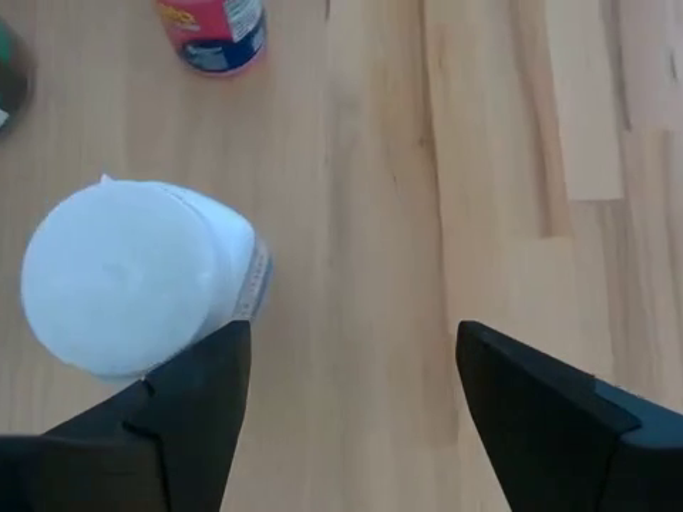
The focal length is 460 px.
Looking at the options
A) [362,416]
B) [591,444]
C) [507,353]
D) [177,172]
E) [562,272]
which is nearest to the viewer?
[591,444]

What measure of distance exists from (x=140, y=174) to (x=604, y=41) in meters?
0.36

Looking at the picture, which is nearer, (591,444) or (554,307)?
(591,444)

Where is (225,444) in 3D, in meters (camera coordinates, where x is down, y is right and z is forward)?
(0.035, -0.022, 0.084)

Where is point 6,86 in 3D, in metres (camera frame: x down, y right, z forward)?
(-0.063, -0.125, 0.163)

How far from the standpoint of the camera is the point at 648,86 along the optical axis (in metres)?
0.36

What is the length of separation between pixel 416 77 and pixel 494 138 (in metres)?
0.07

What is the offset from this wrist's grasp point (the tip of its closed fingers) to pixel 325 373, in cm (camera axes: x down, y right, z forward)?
(6.0, -1.6, 20.2)

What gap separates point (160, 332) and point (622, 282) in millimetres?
341

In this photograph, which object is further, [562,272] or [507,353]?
[562,272]

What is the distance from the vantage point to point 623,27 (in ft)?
1.19

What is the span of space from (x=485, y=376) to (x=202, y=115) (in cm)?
14.4

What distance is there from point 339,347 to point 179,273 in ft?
0.78

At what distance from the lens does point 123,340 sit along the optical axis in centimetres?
8.5

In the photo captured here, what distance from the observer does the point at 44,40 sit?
0.18m

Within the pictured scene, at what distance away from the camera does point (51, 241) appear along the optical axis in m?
0.08

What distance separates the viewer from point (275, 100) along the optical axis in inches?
7.13

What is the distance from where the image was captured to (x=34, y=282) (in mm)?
82

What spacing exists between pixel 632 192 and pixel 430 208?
0.489ft

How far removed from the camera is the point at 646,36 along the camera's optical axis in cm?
36.2

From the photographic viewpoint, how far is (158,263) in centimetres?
8.5

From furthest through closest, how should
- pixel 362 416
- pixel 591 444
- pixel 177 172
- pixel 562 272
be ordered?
pixel 562 272 > pixel 362 416 > pixel 177 172 > pixel 591 444

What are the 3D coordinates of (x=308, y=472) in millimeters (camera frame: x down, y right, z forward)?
(144, -22, 302)

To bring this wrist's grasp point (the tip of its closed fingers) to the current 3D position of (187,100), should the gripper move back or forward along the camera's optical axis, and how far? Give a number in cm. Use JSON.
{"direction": "forward", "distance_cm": 7.0}

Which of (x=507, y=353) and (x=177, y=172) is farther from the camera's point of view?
(x=177, y=172)

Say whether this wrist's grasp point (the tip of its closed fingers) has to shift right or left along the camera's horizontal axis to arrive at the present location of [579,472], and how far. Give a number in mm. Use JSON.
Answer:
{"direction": "right", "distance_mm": 29}

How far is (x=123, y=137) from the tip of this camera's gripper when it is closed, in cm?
13.0
